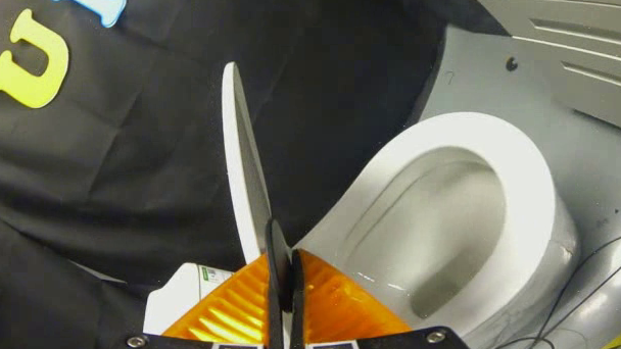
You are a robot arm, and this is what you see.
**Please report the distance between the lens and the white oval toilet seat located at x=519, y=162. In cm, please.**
29.8cm.

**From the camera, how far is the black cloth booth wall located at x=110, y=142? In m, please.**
0.908m.

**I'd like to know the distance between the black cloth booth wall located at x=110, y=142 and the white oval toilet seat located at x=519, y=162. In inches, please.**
40.8in.

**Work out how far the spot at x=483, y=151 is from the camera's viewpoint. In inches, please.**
13.7in.

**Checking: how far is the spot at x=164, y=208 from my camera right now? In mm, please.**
1042mm.

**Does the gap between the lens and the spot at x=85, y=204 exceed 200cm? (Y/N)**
N.

